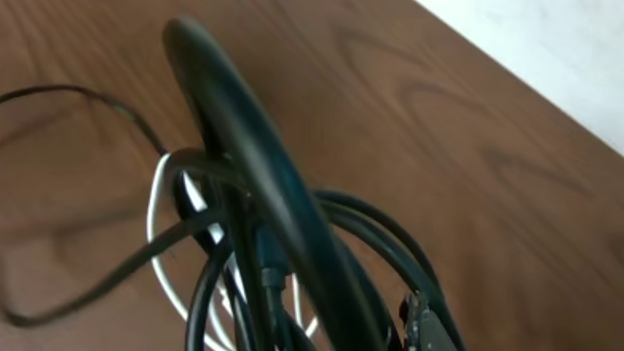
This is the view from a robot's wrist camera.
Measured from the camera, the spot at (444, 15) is 546 millimetres away.
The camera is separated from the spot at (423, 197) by 438 millimetres.
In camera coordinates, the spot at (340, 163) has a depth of 451 millimetres.
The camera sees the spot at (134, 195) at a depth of 426 millimetres.
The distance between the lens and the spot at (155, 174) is 436 millimetres.
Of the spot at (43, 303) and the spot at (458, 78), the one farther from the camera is the spot at (458, 78).
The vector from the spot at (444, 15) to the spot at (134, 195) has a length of 359 millimetres.
